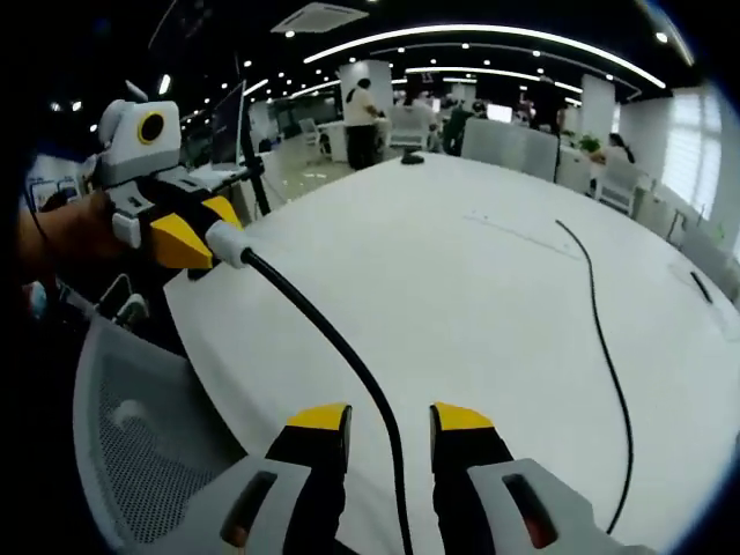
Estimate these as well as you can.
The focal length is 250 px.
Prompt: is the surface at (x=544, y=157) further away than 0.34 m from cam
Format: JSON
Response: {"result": true}

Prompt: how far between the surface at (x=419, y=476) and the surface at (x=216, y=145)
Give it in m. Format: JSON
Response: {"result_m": 0.932}

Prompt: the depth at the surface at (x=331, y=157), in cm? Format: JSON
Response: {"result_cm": 379.4}

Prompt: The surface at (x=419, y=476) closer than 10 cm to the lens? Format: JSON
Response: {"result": false}

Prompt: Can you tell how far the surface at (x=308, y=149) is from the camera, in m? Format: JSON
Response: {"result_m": 3.927}

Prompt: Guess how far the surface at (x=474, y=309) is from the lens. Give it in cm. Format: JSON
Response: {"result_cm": 31.6}

